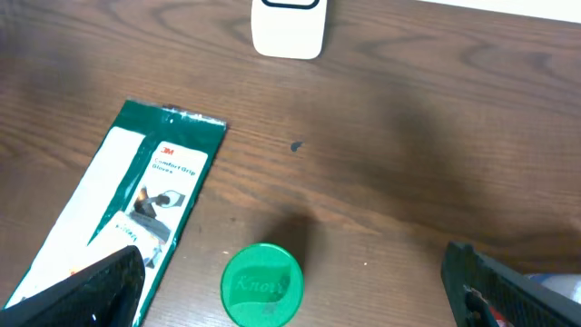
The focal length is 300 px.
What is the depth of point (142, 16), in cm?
42.8
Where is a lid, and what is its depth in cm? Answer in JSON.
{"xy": [261, 284], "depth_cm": 22.7}
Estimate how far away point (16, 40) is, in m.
0.417
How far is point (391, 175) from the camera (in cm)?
34.0
